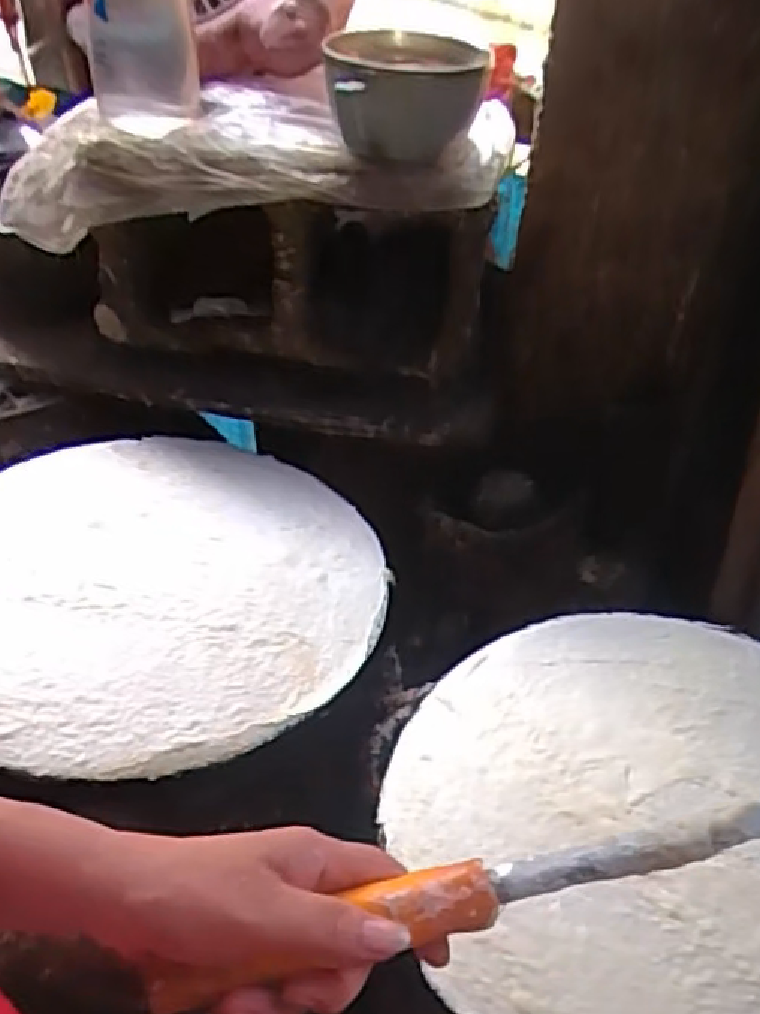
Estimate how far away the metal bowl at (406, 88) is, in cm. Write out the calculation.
Opposite edges: (325, 75), (489, 75)
True size ~ 14.6 cm
Size in pixels = 489 - 325 = 164 px
Focal length ~ 890 px
Distance = focal length * true size / size in pixels = 890 * 14.6 / 164 = 79.2 cm
